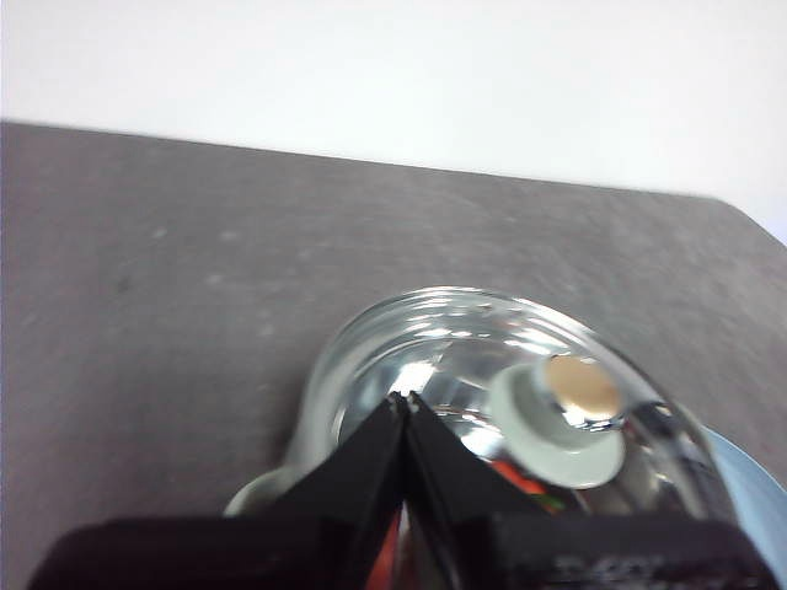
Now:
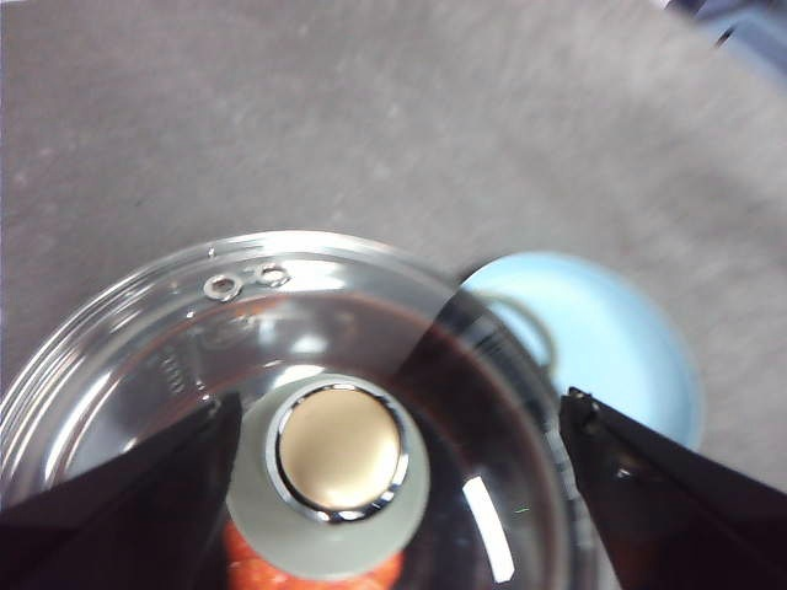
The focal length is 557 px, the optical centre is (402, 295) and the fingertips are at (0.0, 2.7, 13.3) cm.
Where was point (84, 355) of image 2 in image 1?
[382, 325]
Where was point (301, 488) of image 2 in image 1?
[560, 399]
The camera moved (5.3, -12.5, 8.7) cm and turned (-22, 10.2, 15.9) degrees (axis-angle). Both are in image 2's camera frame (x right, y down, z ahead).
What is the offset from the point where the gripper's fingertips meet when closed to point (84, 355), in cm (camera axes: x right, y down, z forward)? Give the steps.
Match in image 1: (382, 325)
Lens distortion: small
With the camera's turn undone = (382, 325) rotated by (22, -10.2, -15.9) degrees = (256, 124)
Disparity in y = 124 - 355 = -231 px
Pixels from centre = 124 - 295 = -171 px
Depth = (focal length * move down - pixels from centre * move ahead) / disparity = (557 * (-12.5) - (-171) * 8.7) / (-231) = (-6962.5 - (-1487.7)) / (-231) = -5474.8 / (-231) = 23.7 cm
Right of the camera = (x - centre x) * depth / focal length = (84 - 402) * 23.7 / 557 = -13.5 cm
Down from the camera = (y - centre y) * depth / focal length = (355 - 295) * 23.7 / 557 = 2.6 cm
From the fingertips = (right, down, depth) - fingertips = (-13.5, 2.6, 23.7) - (0.0, 2.7, 13.3) = (-13.5, -0.1, 10.4) cm
Between the fingers? no
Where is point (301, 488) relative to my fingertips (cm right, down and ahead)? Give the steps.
Match in image 1: (560, 399)
Lens distortion: small
With the camera's turn undone = (560, 399) rotated by (22, -10.2, -15.9) degrees = (451, 152)
Disparity in y = 152 - 488 = -336 px
Pixels from centre = 152 - 295 = -143 px
Depth = (focal length * move down - pixels from centre * move ahead) / disparity = (557 * (-12.5) - (-143) * 8.7) / (-336) = (-6962.5 - (-1244.1)) / (-336) = -5718.4 / (-336) = 17.0 cm
Right of the camera = (x - centre x) * depth / focal length = (301 - 402) * 17.0 / 557 = -3.1 cm
Down from the camera = (y - centre y) * depth / focal length = (488 - 295) * 17.0 / 557 = 5.9 cm
From the fingertips = (right, down, depth) - fingertips = (-3.1, 5.9, 17.0) - (0.0, 2.7, 13.3) = (-3.1, 3.2, 3.7) cm
Between the fingers? no
